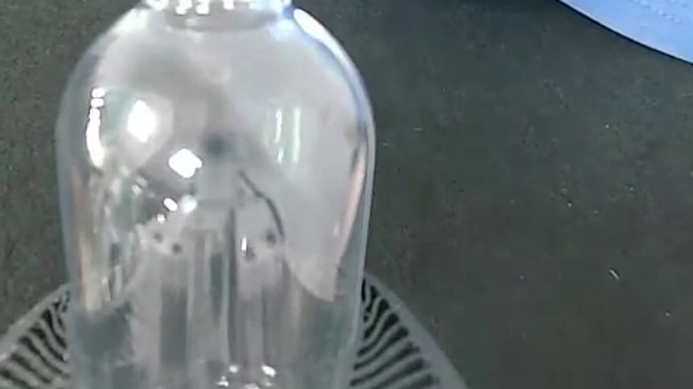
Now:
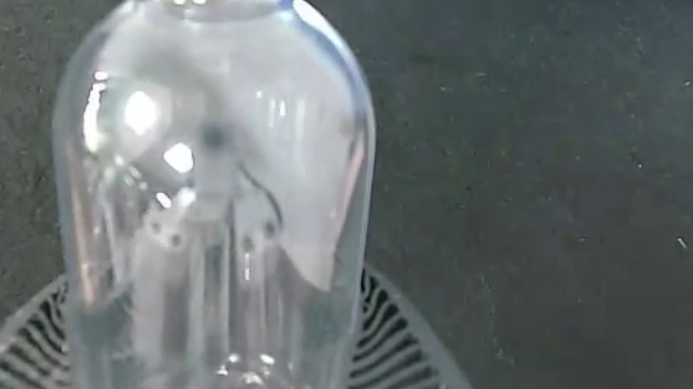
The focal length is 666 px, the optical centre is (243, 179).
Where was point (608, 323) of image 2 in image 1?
[552, 355]
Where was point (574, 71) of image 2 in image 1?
[503, 121]
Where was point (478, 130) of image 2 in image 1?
[419, 180]
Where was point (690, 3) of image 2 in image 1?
[604, 53]
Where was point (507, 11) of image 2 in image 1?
[439, 70]
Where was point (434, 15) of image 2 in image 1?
[372, 77]
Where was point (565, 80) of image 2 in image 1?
[495, 130]
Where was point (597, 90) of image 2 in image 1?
[525, 138]
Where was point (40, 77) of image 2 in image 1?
[9, 154]
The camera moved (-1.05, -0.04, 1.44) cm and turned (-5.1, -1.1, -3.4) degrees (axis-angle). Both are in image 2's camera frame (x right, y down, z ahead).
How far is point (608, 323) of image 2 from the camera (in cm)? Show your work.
In image 1: (552, 355)
Lens distortion: small
Without the rotation = (552, 355) rotated by (5.1, 1.1, 3.4) degrees = (552, 312)
Disparity in x = 552 - 608 = -56 px
Pixels from centre = 552 - 243 = 309 px
Depth = (focal length · move right - pixels from centre · move ahead) / disparity = (666 · (-1.05) - 309 · 1.44) / (-56) = (-699.3 - 444.96) / (-56) = -1144.26 / (-56) = 20.4 cm
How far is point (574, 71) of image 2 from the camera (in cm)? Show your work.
In image 1: (503, 121)
Lens distortion: small
Without the rotation = (503, 121) rotated by (5.1, 1.1, 3.4) degrees = (526, 76)
Disparity in x = 526 - 574 = -48 px
Pixels from centre = 526 - 243 = 283 px
Depth = (focal length · move right - pixels from centre · move ahead) / disparity = (666 · (-1.05) - 283 · 1.44) / (-48) = (-699.3 - 407.52) / (-48) = -1106.82 / (-48) = 23.1 cm
